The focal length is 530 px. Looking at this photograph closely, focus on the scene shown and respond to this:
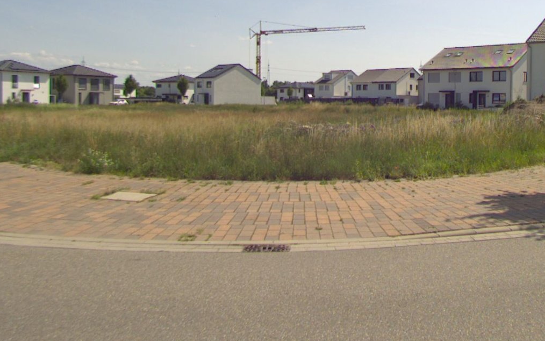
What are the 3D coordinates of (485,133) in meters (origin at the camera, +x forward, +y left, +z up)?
(14.43, -6.02, 0.97)

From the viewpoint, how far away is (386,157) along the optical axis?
34.7 feet

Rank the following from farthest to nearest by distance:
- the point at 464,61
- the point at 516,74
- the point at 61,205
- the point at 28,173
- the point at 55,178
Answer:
1. the point at 464,61
2. the point at 516,74
3. the point at 28,173
4. the point at 55,178
5. the point at 61,205

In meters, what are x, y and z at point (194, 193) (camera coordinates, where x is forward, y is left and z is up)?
(9.00, 1.22, -0.35)

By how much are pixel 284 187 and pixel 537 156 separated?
661cm

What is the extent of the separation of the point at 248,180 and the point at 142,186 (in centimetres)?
180

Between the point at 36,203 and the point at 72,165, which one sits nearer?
the point at 36,203

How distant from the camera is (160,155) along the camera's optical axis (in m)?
11.4

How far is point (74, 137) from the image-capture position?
591 inches

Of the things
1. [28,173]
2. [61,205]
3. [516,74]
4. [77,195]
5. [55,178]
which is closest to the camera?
[61,205]

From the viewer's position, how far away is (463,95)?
7004cm

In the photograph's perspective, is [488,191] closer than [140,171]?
Yes

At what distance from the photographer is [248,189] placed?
9257 mm

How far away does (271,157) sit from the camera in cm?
1082

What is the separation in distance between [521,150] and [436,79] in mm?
65078

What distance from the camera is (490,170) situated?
10618 mm

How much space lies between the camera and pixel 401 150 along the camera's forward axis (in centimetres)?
1084

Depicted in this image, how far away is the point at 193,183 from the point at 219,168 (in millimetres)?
782

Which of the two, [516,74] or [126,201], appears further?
[516,74]

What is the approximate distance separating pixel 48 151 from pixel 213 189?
19.9 ft

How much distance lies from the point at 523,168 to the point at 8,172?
10.6m

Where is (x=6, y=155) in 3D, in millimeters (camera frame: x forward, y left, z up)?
(13688, 6200, 410)

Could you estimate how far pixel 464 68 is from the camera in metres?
69.6
